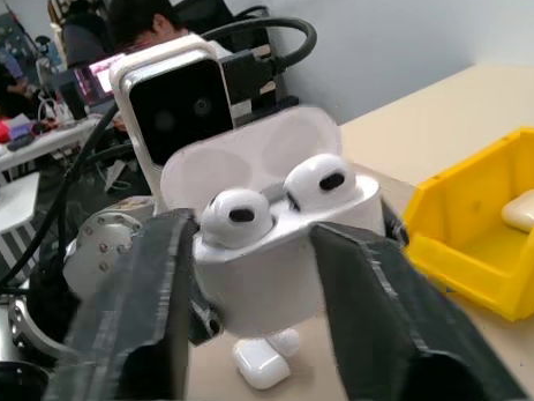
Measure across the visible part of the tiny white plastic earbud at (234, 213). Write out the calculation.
Actual size ~ 1.5 cm
Edges: (229, 189), (241, 246)
Apparent size = sqrt((241 - 229)**2 + (246 - 189)**2) = 58 px
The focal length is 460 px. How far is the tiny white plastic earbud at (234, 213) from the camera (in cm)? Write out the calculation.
Depth = focal length * actual size / apparent size = 460 * 1.5 / 58 = 11.9 cm
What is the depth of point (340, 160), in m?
0.12
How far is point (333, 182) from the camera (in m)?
0.12
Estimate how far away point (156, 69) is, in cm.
18.9
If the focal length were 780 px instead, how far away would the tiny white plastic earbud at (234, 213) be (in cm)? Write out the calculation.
Depth = focal length * actual size / apparent size = 780 * 1.5 / 58 = 20.2 cm
